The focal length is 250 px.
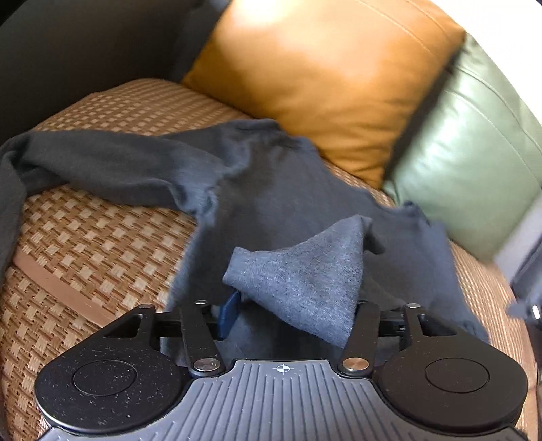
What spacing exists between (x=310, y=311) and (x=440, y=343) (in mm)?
55

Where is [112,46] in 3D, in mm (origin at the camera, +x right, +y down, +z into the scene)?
(-259, -289, 256)

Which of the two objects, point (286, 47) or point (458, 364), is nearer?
point (458, 364)

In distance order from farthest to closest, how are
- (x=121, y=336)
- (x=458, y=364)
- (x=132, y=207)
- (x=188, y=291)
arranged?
1. (x=132, y=207)
2. (x=188, y=291)
3. (x=121, y=336)
4. (x=458, y=364)

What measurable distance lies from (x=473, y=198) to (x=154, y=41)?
69.3cm

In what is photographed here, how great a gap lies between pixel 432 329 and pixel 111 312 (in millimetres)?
166

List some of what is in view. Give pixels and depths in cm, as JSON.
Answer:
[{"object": "pale green cushion", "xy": [474, 163], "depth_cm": 36.0}, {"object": "dark grey T-shirt", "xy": [271, 190], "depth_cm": 26.2}, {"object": "woven sofa seat", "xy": [101, 237], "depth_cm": 15.3}, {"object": "shirt", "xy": [305, 271], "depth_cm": 11.9}, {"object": "orange cushion", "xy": [321, 78], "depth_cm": 33.9}]

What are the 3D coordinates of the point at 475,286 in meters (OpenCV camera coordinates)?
(0.368, 0.103, 0.363)

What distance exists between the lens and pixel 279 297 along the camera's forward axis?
0.372 ft

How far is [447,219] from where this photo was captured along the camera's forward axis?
0.435m

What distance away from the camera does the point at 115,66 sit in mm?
289

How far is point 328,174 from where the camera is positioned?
0.359 m

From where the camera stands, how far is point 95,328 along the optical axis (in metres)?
0.114

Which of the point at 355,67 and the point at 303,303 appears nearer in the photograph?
the point at 303,303

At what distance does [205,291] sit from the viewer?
0.152m

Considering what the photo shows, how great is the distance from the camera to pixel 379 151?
39.8cm

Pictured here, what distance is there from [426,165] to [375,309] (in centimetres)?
41.6

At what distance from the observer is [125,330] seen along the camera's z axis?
7.6 cm
